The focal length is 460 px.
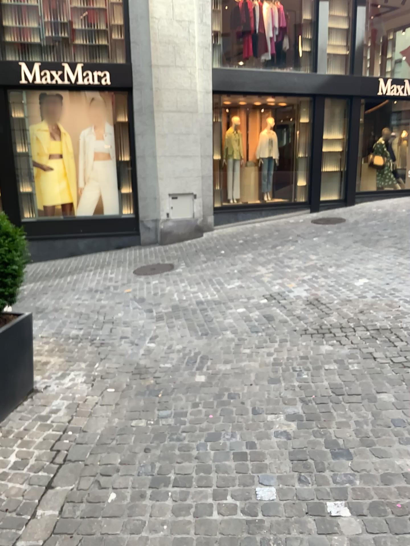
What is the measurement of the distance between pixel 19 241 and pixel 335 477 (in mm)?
2343

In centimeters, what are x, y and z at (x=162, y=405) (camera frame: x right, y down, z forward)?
(-28, 94, 310)

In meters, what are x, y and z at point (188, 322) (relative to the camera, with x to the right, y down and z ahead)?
(-0.17, 0.59, 4.87)

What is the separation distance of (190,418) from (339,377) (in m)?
1.14

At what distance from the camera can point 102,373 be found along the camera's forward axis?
3.69m

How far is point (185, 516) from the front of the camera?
6.71ft

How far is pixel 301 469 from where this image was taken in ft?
7.48

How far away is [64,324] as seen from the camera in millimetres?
4844

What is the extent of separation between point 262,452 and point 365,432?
23.6 inches

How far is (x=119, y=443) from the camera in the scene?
2.67m

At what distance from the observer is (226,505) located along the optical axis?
208cm

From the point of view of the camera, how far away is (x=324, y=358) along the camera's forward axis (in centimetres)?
363

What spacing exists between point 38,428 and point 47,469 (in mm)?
424

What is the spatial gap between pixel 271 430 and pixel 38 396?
1.67 metres

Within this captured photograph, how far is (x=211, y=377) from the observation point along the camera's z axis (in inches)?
137

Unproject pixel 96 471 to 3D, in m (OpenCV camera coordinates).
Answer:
(-0.57, 1.09, 2.43)

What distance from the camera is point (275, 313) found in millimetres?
4867
